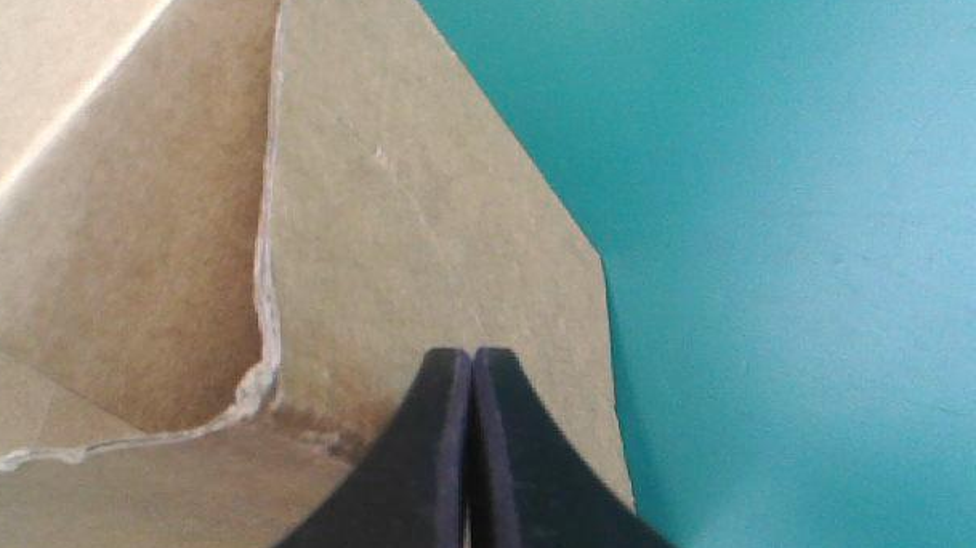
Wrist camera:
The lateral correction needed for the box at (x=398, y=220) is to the left.
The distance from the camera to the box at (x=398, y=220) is fifteen centimetres.
